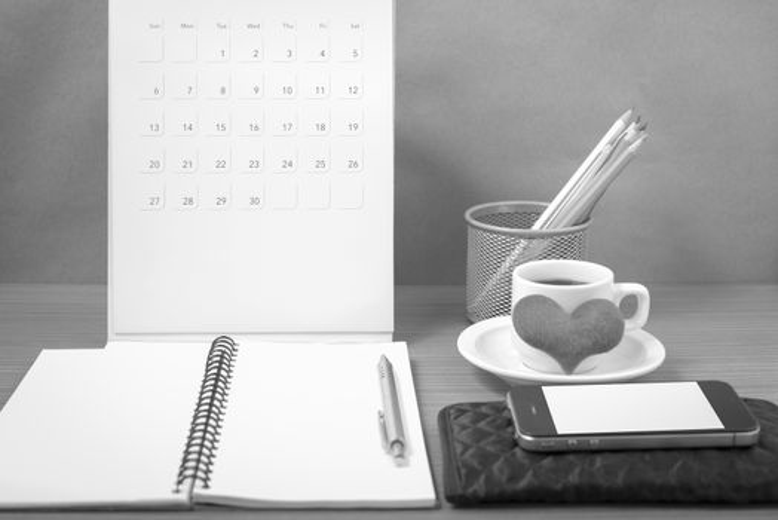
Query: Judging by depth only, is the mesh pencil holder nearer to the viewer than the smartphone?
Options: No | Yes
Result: No
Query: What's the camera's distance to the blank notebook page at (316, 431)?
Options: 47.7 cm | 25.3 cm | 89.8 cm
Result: 89.8 cm
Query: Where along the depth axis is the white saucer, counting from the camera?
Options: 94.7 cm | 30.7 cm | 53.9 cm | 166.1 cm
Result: 94.7 cm
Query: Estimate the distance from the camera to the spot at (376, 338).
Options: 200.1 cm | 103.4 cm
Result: 103.4 cm
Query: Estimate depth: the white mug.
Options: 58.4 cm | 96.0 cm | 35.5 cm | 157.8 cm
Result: 96.0 cm
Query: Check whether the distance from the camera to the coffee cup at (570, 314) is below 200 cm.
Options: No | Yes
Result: Yes
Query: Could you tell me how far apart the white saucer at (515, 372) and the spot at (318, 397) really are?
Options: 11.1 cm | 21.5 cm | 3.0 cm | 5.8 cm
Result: 11.1 cm
